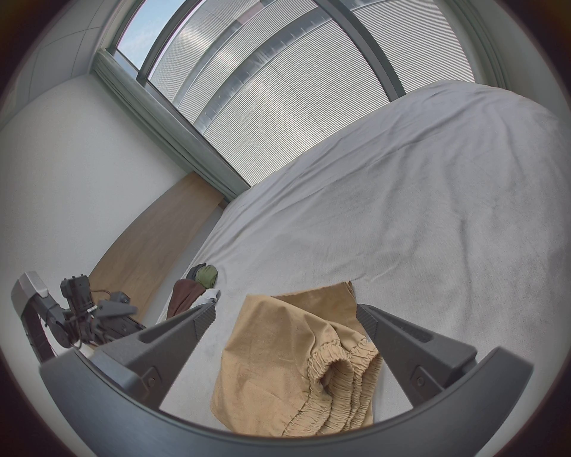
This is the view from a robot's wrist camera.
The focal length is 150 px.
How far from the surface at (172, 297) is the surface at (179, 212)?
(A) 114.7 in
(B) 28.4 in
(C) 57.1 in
B
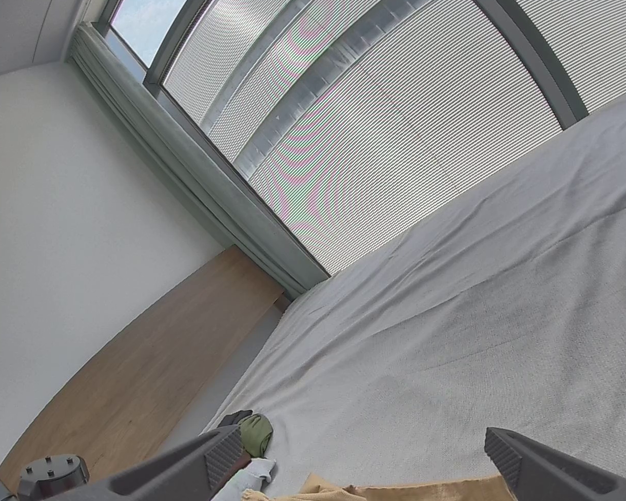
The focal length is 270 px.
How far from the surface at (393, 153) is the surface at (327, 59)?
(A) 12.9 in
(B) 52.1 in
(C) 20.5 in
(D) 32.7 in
C
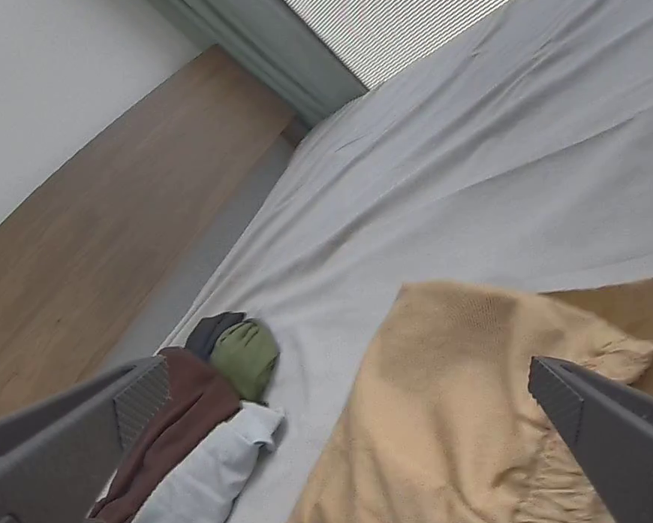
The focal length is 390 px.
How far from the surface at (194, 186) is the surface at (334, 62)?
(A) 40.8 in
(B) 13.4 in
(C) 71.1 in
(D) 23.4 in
D
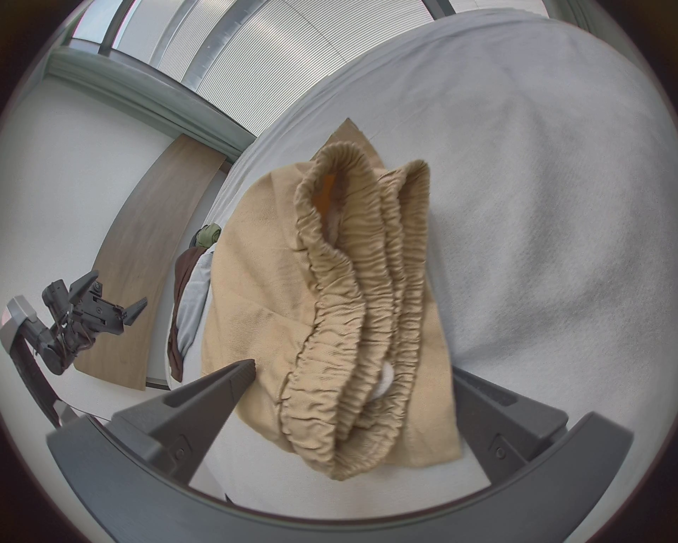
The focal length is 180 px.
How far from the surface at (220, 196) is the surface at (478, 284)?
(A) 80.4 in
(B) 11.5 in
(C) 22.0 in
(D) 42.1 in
D
